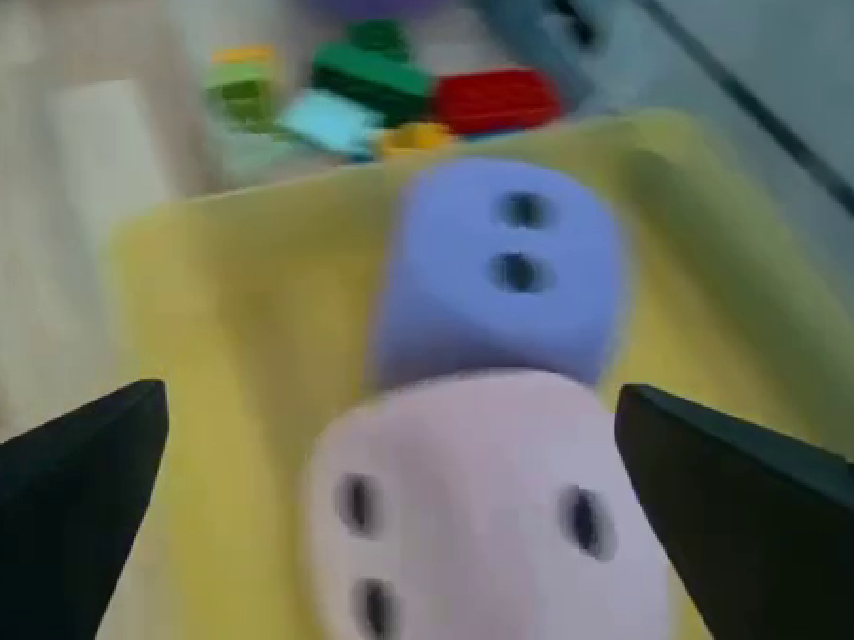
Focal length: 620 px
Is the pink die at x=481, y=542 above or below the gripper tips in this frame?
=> Below.
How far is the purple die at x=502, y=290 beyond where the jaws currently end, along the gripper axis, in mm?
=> 91 millimetres.
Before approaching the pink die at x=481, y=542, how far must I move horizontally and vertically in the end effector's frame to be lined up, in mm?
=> Right: 24 millimetres, down: 52 millimetres.
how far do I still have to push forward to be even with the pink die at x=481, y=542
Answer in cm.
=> 2.4 centimetres.
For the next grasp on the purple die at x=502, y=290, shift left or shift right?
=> Right.
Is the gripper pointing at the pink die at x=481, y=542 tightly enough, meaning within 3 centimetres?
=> No.
